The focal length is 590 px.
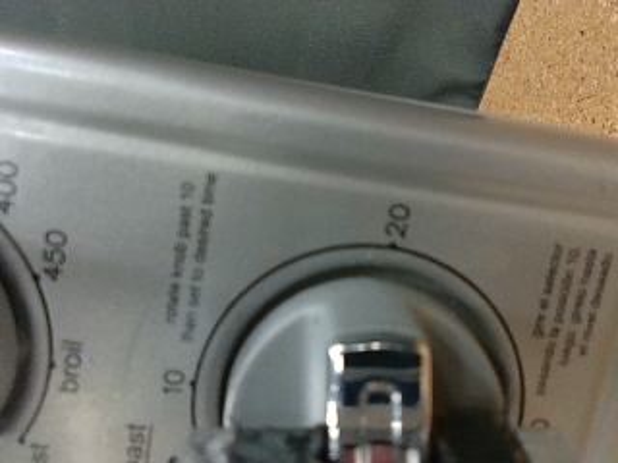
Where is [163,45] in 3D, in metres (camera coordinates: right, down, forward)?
(-0.084, -0.100, 0.321)

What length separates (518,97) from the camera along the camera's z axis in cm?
28.0

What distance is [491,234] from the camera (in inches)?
2.93

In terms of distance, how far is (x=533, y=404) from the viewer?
0.260ft

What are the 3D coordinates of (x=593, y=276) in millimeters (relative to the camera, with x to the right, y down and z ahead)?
(35, 6, 77)

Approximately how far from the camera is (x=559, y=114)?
246mm

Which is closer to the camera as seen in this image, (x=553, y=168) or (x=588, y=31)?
(x=553, y=168)

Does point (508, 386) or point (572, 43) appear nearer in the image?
point (508, 386)

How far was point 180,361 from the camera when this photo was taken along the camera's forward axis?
0.075 metres

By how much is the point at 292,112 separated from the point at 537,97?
0.730ft

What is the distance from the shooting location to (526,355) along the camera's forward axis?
0.255 feet

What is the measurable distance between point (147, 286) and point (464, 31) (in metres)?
0.289

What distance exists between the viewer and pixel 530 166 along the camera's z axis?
74mm

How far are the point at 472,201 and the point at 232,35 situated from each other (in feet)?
0.903

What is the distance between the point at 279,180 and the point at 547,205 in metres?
0.034

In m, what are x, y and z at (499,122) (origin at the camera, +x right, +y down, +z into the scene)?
(0.023, -0.014, 0.076)

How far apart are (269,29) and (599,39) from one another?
0.547ft

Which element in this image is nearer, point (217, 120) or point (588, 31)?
point (217, 120)

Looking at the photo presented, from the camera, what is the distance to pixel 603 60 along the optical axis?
8.80 inches

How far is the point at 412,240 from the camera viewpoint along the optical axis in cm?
7.4

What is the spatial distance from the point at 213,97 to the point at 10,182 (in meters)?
0.026
